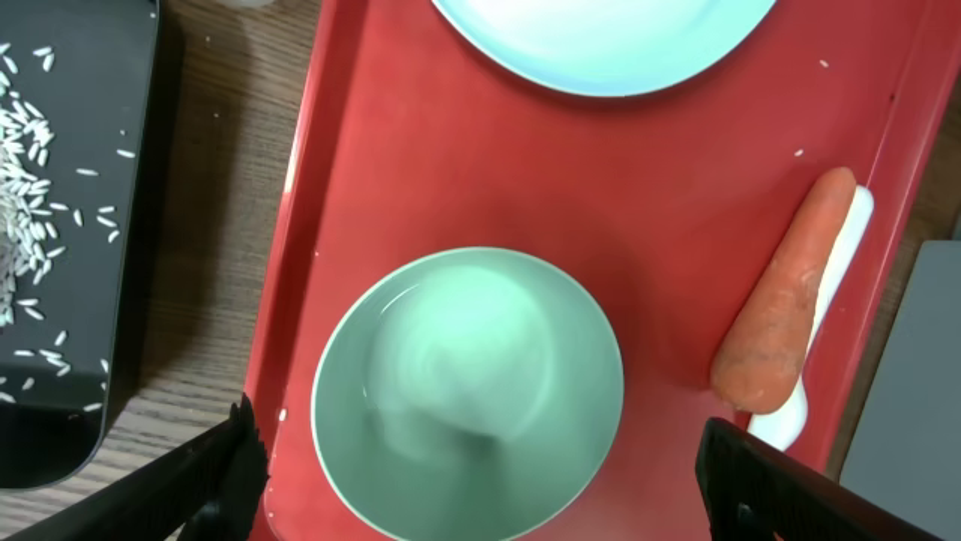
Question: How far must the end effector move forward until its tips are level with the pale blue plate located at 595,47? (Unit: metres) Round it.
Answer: Approx. 0.17 m.

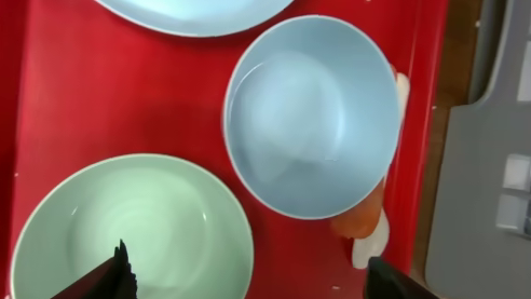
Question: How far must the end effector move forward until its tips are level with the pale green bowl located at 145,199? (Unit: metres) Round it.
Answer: Approx. 0.11 m.

